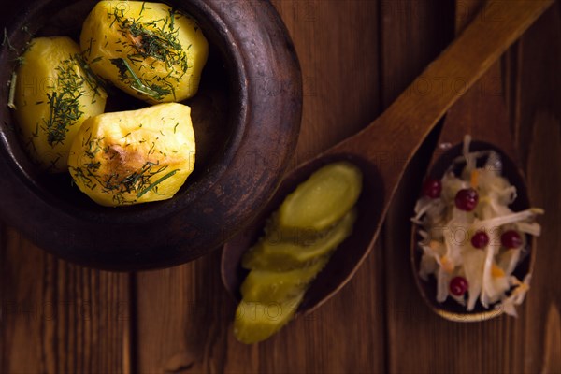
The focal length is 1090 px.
1. Length of the potato with dill at <53, 99> (inches)?
My estimate is 2.1 inches.
2. How wide is the shredded cabbage, so I know how far to open the claw (inches)?
Approximately 2.4 inches.
3. Report the point-to-point distance between the pickled cucumber slice at <297, 251> and the shredded cabbage at <462, 227>. (Unit: inches)
Somewhere around 3.4 inches.
4. Camera-to-pickled cucumber slice at <297, 251> range (inches)?
20.0 inches or so.
5. What's the z-distance of the potato with dill at <53, 99> from the camera (inches)?
Estimated at 16.7 inches.
6. Length of the pickled cucumber slice at <297, 251> (inches)?
Probably 2.1 inches.
